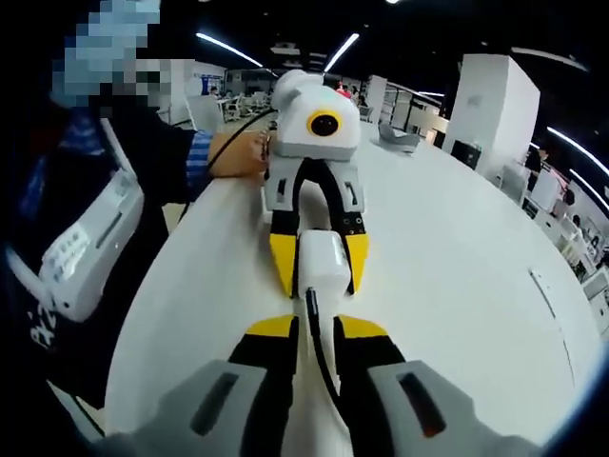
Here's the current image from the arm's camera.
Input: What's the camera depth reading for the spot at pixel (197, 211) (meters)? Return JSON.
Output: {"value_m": 0.222}
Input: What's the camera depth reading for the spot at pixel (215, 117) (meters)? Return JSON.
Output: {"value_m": 1.058}
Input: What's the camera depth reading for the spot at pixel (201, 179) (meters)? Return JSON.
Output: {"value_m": 0.281}
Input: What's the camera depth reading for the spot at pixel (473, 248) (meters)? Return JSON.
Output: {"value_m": 0.249}
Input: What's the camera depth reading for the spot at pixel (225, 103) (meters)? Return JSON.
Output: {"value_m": 3.922}
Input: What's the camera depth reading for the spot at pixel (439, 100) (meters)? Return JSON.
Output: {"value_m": 4.034}
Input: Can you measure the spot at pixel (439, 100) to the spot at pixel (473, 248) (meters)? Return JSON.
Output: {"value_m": 6.243}
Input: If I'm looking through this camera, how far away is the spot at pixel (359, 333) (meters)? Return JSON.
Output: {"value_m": 0.090}
